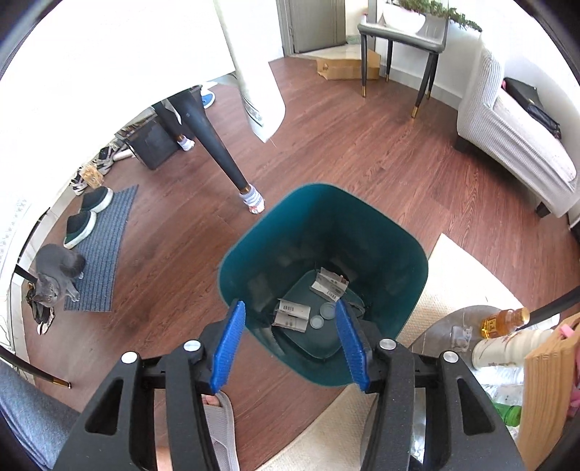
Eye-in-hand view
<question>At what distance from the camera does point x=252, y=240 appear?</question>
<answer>11.8 inches</answer>
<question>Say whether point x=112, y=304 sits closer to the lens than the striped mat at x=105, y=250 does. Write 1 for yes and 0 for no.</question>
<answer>1</answer>
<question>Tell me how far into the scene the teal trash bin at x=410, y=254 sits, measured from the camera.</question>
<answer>10.7 inches</answer>
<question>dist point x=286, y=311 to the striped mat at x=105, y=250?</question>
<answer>29.6 inches</answer>
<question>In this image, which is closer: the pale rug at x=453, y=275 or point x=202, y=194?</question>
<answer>the pale rug at x=453, y=275</answer>
